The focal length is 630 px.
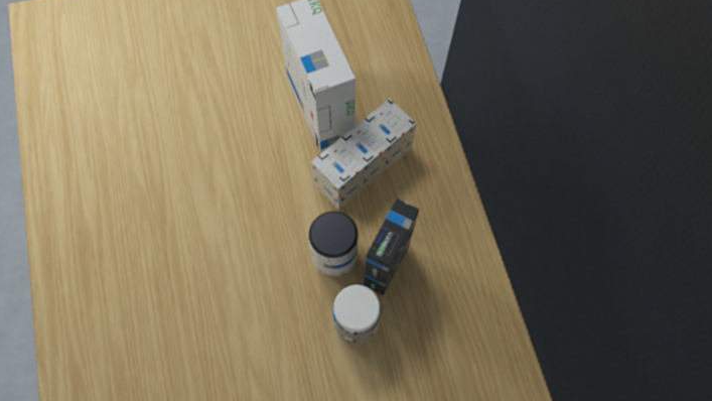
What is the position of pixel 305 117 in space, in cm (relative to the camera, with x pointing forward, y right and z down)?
(112.0, -8.9, -14.7)

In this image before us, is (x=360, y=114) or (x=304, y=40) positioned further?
(x=360, y=114)

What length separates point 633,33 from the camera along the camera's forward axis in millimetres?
911

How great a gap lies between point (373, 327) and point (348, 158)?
0.271 m

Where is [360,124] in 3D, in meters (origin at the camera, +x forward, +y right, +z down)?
(1.025, 0.006, -0.123)

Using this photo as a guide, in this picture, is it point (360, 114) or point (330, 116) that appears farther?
point (360, 114)

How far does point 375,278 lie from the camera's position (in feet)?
3.103

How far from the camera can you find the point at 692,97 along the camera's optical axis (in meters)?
0.817

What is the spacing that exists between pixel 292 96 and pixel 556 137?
518 millimetres

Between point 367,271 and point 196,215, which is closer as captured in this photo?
point 367,271

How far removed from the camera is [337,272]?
3.292ft

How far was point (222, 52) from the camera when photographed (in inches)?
46.61

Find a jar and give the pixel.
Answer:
(357,314)

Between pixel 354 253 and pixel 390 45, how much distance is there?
438 mm

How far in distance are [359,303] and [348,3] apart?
62.5 centimetres

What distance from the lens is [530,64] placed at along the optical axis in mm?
1280

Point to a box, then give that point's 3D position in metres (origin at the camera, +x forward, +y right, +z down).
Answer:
(364, 153), at (1.006, 0.013, -0.074)

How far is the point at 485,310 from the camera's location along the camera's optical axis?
3.304 ft

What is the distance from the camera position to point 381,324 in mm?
997
